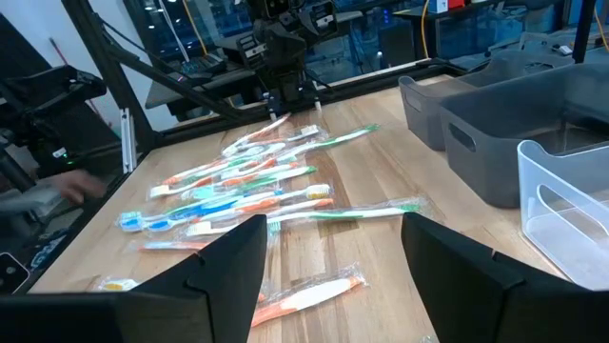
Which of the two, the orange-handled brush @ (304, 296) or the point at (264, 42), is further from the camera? the point at (264, 42)
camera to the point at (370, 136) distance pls 50.2 cm
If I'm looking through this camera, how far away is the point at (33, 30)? 188.9 cm
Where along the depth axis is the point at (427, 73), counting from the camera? 72.0 cm
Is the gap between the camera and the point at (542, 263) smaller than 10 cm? no
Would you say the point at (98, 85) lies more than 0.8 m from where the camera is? no
